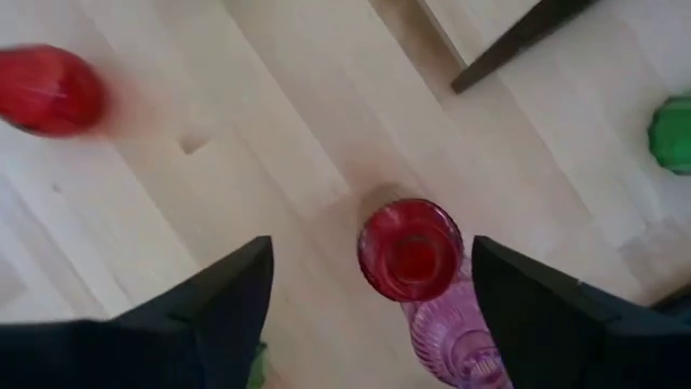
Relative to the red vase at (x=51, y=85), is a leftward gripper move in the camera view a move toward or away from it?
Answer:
Toward
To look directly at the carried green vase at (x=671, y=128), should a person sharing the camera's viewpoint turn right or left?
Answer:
Right
